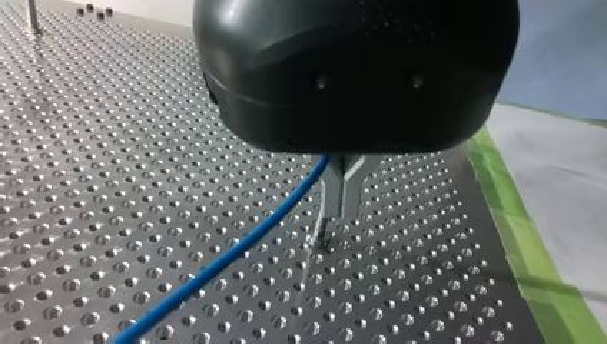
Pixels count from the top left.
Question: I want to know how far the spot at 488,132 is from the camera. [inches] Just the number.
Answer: 22.6

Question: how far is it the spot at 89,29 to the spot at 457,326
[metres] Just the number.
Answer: 0.592

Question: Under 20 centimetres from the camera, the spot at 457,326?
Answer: no

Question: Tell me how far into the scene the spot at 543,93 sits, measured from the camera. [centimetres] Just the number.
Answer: 77.4

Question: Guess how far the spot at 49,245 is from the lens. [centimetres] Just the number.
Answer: 26.9

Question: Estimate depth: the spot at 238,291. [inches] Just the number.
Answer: 10.5

